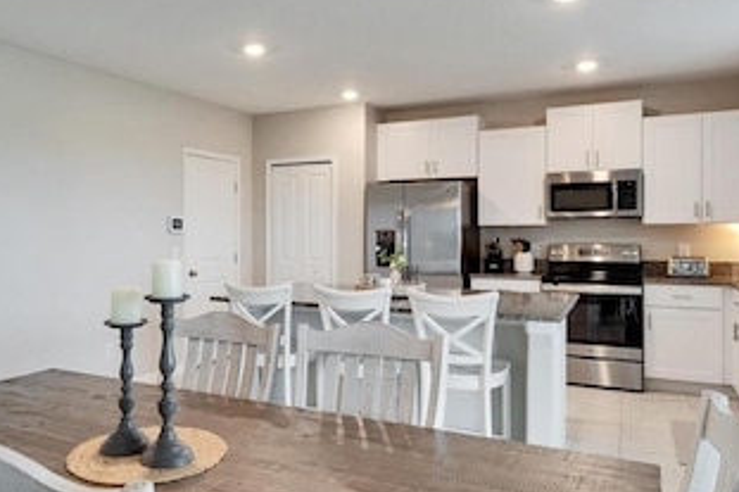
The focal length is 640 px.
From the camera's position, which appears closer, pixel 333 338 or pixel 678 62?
pixel 333 338

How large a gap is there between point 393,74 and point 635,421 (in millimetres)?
2906

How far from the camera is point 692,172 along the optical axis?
5.19 metres

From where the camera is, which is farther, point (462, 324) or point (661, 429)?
point (661, 429)

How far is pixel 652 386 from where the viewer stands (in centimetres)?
520

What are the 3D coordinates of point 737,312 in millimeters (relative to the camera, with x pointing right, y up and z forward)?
(2462, -443, 4723)

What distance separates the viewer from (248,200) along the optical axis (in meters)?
6.31

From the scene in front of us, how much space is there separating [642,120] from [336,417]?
4399 millimetres

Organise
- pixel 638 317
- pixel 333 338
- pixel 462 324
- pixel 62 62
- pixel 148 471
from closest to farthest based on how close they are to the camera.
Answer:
pixel 148 471 → pixel 333 338 → pixel 462 324 → pixel 62 62 → pixel 638 317

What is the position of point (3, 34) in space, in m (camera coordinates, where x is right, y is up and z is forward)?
(-2.22, 1.28, 3.59)

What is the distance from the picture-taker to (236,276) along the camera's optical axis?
614 centimetres

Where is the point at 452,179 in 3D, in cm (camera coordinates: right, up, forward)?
(70, 60, 581)

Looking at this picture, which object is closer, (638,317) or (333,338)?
(333,338)

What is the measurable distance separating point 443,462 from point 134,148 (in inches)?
161

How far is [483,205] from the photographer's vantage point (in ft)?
19.0

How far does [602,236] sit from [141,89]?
13.3ft

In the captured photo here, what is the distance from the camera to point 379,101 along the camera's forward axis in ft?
19.3

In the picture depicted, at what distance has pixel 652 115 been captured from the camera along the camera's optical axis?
5.54 meters

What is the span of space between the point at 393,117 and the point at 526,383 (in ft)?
12.5

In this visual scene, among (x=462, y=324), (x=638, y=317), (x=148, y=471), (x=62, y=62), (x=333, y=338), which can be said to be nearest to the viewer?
(x=148, y=471)

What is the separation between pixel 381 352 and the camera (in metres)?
1.93

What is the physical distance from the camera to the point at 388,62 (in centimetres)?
455

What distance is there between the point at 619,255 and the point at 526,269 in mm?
723
